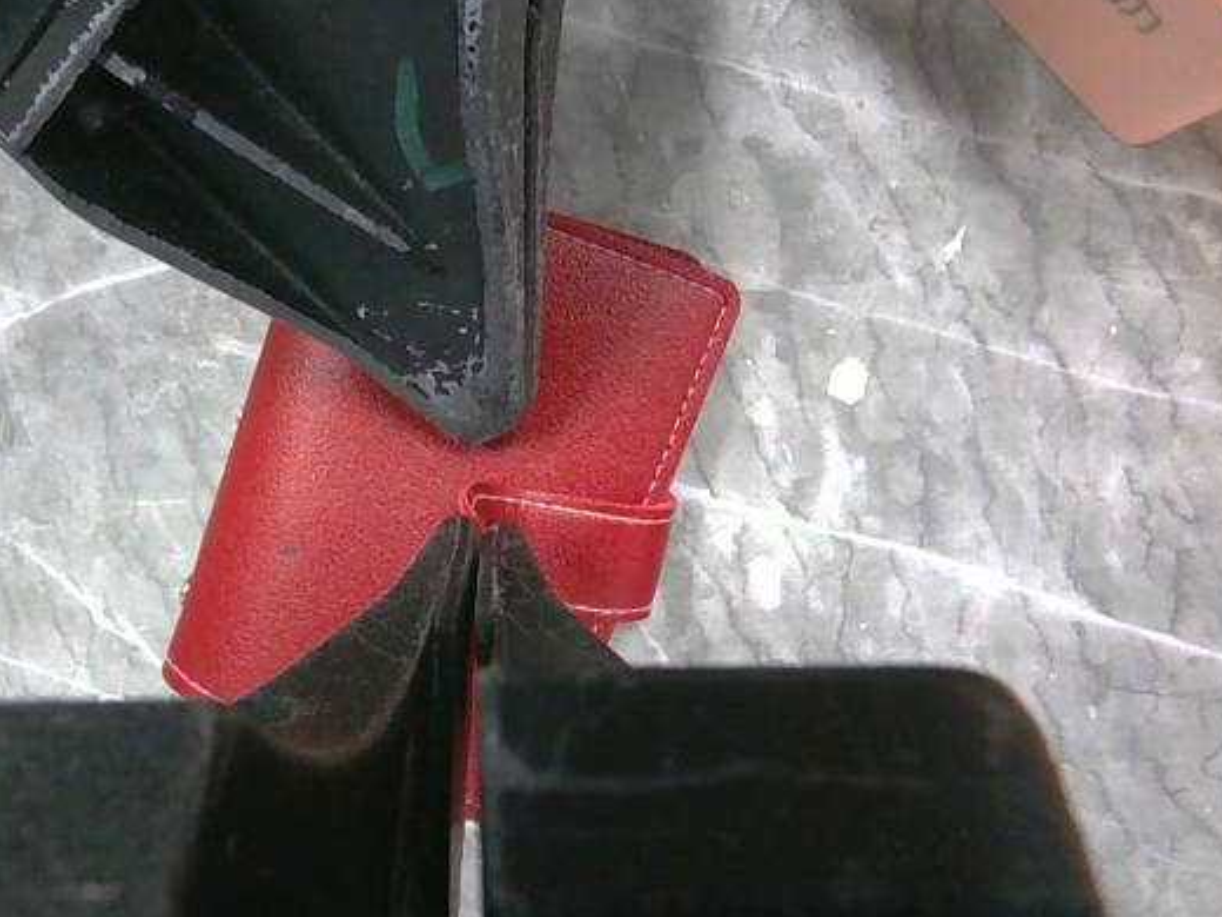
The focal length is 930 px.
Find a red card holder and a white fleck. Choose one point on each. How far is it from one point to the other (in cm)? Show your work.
Red card holder: pixel (341, 480), depth ~ 16.3 cm
White fleck: pixel (847, 379), depth ~ 16.7 cm
Gap across the image ~ 9.2 cm
Depth gap = 16.7 - 16.3 = 0.4 cm
Straight-line distance = sqrt(gap across the image**2 + depth gap**2) = sqrt(9.2**2 + 0.4**2) = 9.2 cm
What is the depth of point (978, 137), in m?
0.16
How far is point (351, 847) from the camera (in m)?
0.05
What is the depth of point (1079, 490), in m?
0.16
